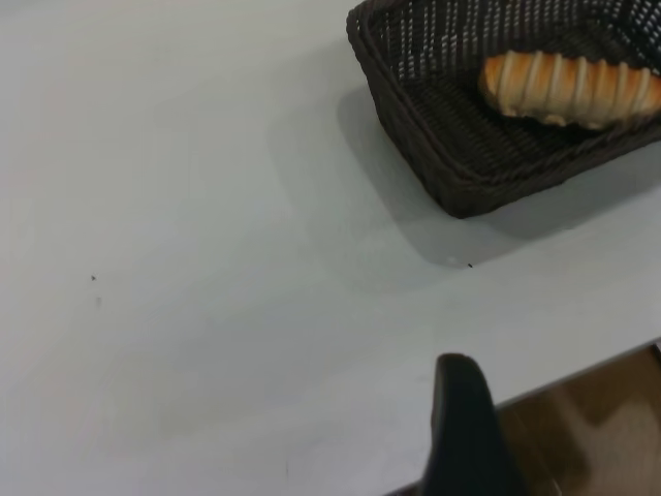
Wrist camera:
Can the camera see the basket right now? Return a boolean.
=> true
